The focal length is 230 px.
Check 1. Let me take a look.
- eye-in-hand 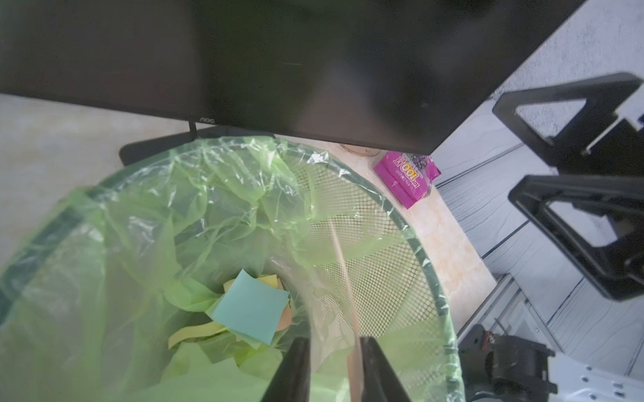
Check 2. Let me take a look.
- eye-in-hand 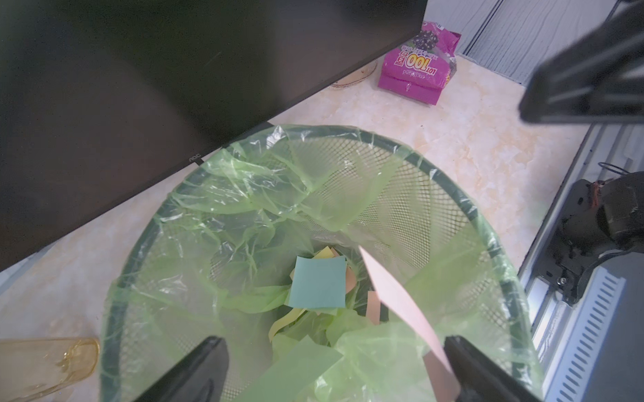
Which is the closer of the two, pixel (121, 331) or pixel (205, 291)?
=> pixel (121, 331)
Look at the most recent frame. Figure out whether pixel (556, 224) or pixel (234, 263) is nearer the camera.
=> pixel (234, 263)
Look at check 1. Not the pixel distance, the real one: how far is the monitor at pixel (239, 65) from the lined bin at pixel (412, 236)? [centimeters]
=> 19.5 cm
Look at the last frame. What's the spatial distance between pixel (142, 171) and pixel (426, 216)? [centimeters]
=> 26.8 cm
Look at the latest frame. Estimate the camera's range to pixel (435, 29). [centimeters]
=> 47.3 cm
